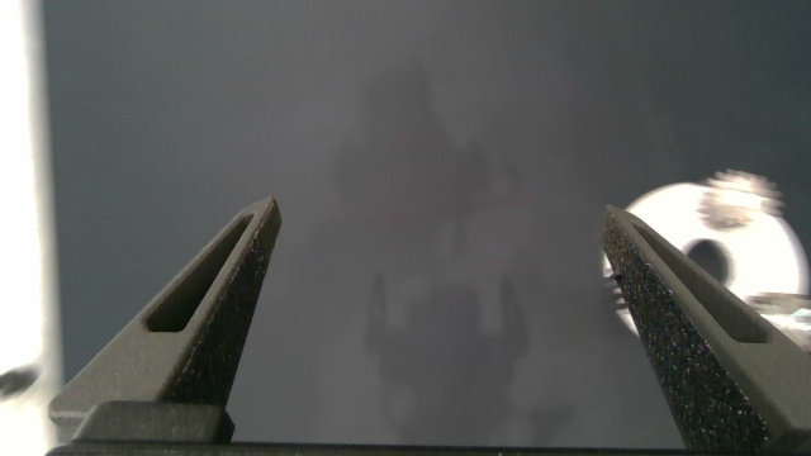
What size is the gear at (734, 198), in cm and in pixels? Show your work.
Real span ~ 6.7 cm
Edges: (700, 205), (777, 190)
Span in pixels = sqrt((777 - 700)**2 + (205 - 190)**2) = 78 px
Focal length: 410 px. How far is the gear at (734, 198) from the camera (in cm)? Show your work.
Distance from the camera = focal length * real span / span in pixels = 410 * 6.7 / 78 = 35.2 cm
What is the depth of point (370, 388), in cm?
35.0
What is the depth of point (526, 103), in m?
0.368
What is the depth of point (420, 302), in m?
0.354
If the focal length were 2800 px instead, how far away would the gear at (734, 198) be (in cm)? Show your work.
Distance from the camera = focal length * real span / span in pixels = 2800 * 6.7 / 78 = 240.5 cm
